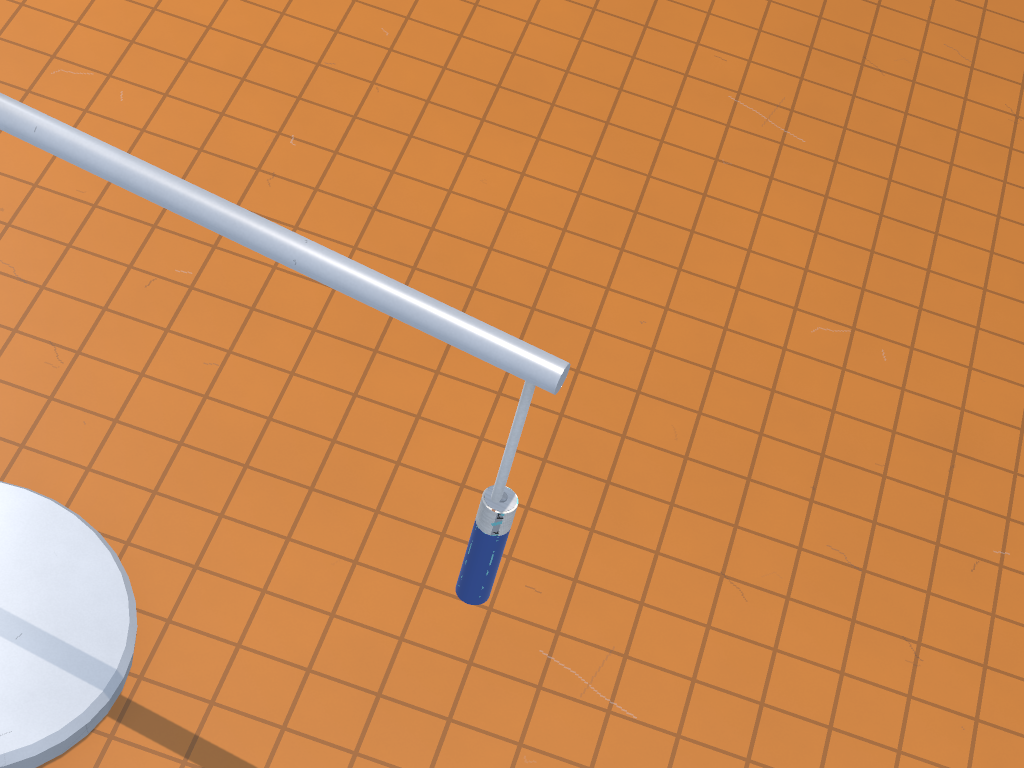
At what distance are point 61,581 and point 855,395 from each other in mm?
362

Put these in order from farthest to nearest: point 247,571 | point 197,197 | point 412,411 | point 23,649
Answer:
point 412,411, point 247,571, point 23,649, point 197,197

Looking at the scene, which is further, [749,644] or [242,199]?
[242,199]

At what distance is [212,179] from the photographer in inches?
39.40

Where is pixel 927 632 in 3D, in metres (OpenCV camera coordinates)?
(0.167, 0.100, 0.904)

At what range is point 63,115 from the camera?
101.0cm

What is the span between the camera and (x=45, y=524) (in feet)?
2.747

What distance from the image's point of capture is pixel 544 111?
107.8 cm

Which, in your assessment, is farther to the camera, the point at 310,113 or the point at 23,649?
the point at 310,113

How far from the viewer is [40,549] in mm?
829

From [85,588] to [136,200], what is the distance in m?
0.223

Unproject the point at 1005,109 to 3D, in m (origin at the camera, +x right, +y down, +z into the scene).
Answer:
(0.252, -0.140, 1.150)

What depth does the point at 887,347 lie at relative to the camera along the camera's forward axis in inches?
39.88

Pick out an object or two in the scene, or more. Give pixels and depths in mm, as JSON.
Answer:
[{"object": "battery", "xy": [486, 546], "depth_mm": 646}]

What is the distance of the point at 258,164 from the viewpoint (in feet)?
3.324

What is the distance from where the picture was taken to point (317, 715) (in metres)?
0.821

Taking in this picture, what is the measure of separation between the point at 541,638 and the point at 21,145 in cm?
33.0

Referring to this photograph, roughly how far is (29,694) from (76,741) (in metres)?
0.023
